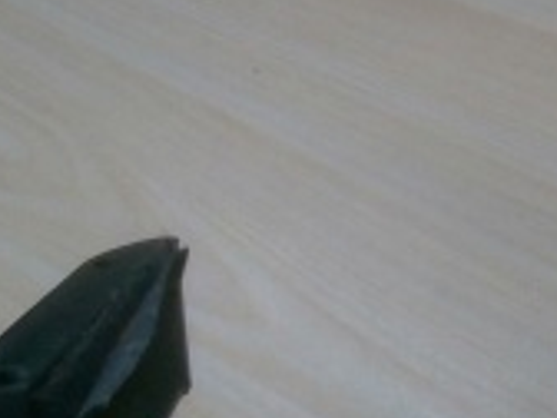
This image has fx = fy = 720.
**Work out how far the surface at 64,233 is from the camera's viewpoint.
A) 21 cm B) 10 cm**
A) 21 cm

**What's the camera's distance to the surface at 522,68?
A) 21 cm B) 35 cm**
A) 21 cm

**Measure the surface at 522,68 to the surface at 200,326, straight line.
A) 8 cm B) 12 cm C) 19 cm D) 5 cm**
B) 12 cm

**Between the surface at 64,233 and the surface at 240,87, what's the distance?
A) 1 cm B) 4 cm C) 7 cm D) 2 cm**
C) 7 cm

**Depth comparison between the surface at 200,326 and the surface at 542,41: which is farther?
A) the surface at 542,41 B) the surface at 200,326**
A) the surface at 542,41

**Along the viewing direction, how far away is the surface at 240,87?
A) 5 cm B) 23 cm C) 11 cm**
B) 23 cm

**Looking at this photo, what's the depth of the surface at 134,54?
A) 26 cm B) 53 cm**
A) 26 cm

